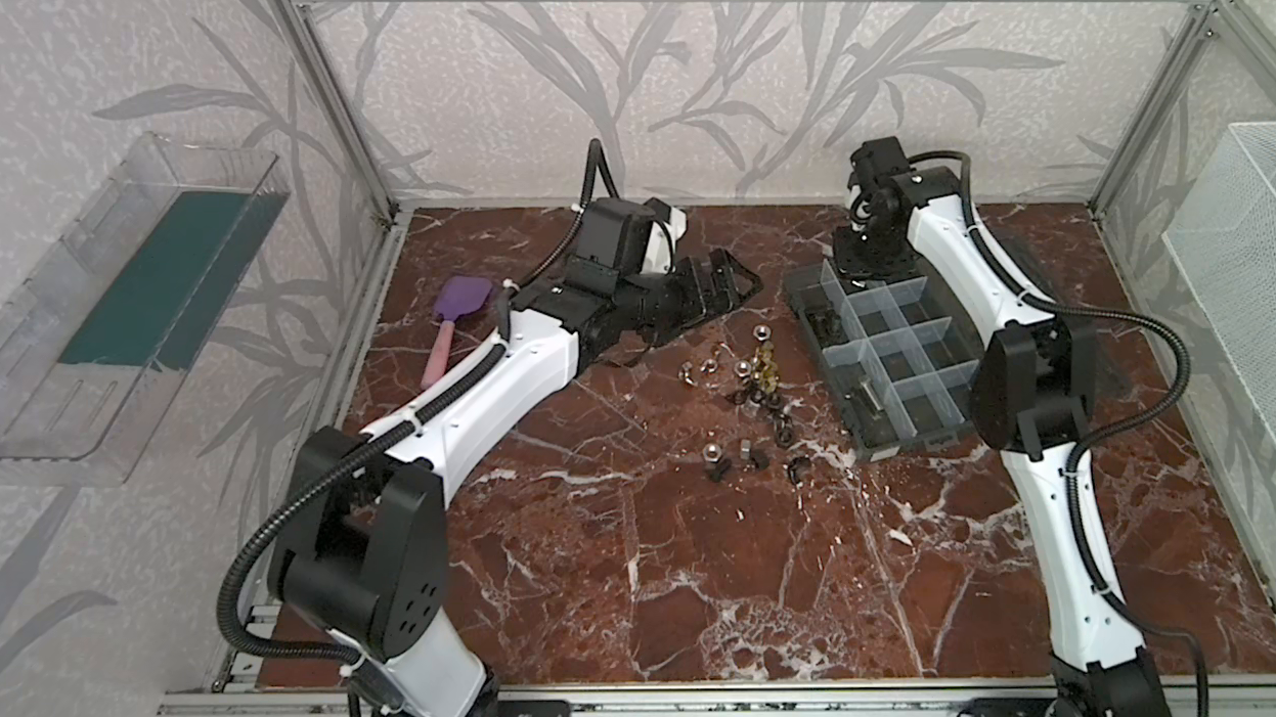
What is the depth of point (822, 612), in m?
0.840
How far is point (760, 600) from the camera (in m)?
0.844
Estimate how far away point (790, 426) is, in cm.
98.5
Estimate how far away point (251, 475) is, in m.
0.936
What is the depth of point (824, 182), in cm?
125.5
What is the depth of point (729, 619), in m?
0.831
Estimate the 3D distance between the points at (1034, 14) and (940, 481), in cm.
64.0
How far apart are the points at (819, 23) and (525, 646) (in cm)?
86.0
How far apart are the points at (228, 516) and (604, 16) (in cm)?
77.5
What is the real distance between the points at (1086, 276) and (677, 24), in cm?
72.2
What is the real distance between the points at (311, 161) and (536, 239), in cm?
33.5
